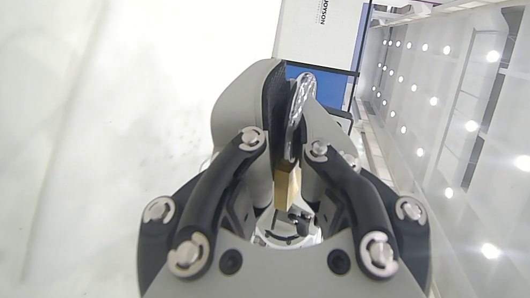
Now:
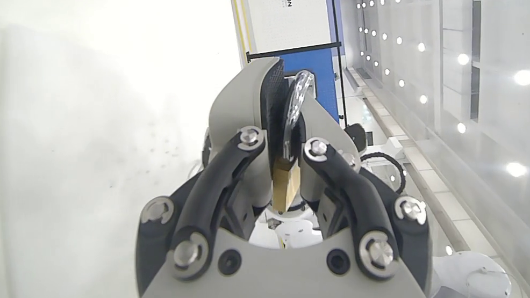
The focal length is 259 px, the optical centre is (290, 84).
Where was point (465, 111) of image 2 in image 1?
[457, 177]
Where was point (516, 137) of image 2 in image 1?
[500, 219]
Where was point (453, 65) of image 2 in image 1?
[460, 128]
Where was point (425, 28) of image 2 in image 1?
[443, 83]
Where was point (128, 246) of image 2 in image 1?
[133, 224]
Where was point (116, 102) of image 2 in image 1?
[168, 86]
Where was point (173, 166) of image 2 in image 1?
[190, 156]
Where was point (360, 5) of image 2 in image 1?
[387, 42]
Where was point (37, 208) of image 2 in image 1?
[79, 173]
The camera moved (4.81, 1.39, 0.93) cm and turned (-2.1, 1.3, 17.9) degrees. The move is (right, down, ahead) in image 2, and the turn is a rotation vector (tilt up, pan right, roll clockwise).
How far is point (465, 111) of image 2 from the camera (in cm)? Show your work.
Same point in image 1: (457, 177)
Lens distortion: too large to triangulate
Depth: about 442.9 cm
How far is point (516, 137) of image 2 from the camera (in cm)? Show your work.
Same point in image 1: (500, 219)
Lens distortion: too large to triangulate
Depth: about 351.0 cm
